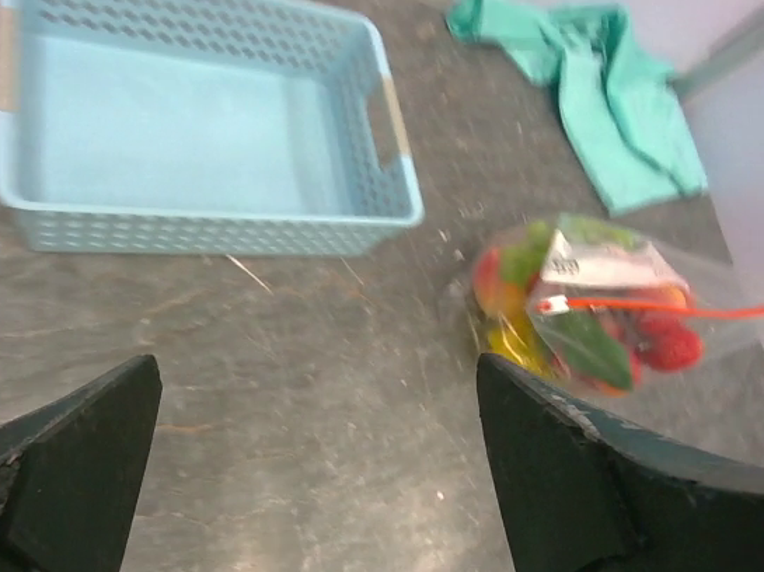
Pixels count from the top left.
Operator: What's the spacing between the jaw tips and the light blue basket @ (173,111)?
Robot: 383 mm
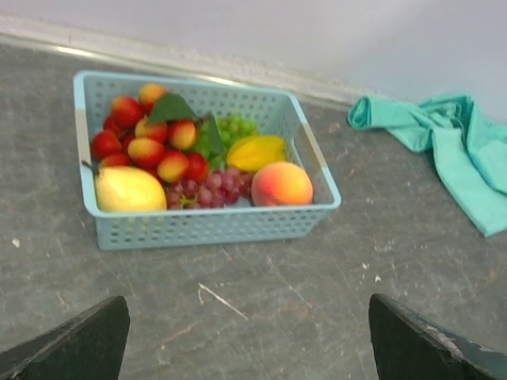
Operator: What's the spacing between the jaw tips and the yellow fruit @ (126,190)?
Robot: 317 mm
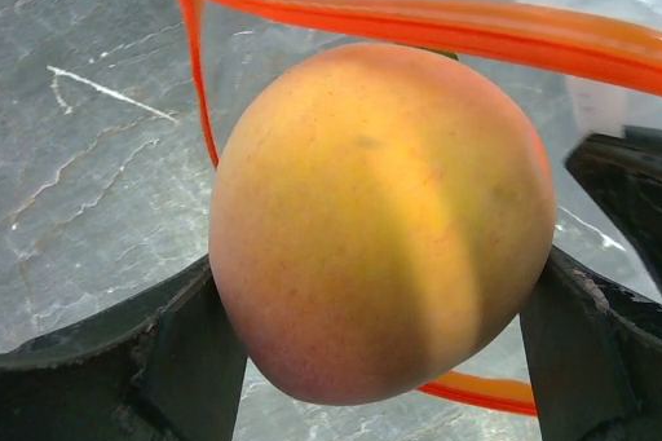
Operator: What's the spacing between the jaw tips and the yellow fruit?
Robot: 63 mm
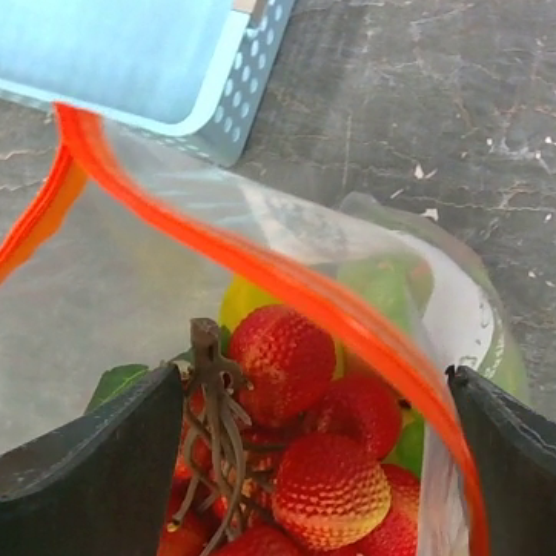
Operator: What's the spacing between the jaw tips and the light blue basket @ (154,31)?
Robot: 313 mm
